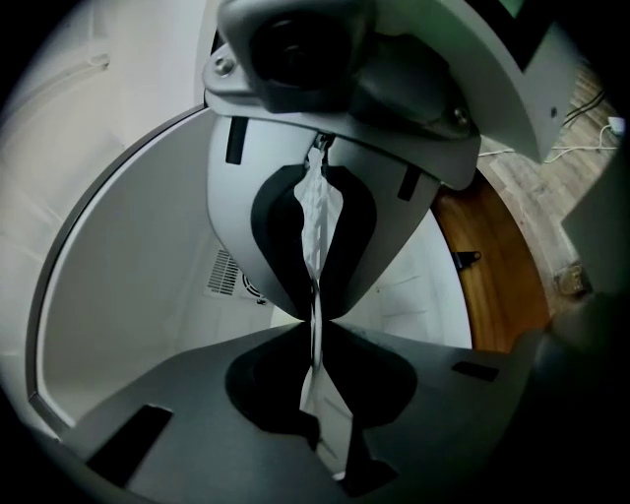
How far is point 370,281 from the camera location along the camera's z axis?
0.091 meters

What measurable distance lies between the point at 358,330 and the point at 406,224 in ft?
0.200

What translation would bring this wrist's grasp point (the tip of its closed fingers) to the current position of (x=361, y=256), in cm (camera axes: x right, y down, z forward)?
(1.8, -5.0, -2.9)

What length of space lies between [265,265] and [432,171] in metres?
0.101

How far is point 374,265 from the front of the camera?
0.084 meters

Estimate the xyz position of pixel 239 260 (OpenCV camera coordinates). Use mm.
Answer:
(-47, 6, 86)

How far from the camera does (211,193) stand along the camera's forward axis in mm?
67

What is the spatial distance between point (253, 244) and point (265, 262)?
0.043ft

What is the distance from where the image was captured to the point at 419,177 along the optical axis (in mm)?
57

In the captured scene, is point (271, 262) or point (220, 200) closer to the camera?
point (220, 200)

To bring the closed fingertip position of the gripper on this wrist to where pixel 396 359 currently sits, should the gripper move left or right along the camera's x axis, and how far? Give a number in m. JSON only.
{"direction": "right", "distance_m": 0.019}

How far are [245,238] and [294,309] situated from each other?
5.1 cm

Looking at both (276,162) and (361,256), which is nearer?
(276,162)

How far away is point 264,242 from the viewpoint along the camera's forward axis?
0.082 m

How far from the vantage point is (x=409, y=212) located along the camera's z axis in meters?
0.068

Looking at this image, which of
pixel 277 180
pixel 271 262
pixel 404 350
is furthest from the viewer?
pixel 271 262

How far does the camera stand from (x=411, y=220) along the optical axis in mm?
70

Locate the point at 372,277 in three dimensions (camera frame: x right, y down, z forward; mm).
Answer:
(36, 17, 89)

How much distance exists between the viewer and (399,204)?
0.066 metres

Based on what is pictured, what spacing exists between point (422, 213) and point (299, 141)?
70 millimetres

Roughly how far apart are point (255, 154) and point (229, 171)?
0.63 inches

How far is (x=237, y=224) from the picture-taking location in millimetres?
74

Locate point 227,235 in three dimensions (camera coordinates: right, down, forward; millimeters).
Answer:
(-50, -9, 77)

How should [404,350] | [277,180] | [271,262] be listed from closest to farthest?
[404,350], [277,180], [271,262]

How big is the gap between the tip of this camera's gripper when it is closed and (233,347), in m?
0.077

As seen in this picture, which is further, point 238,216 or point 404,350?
point 238,216
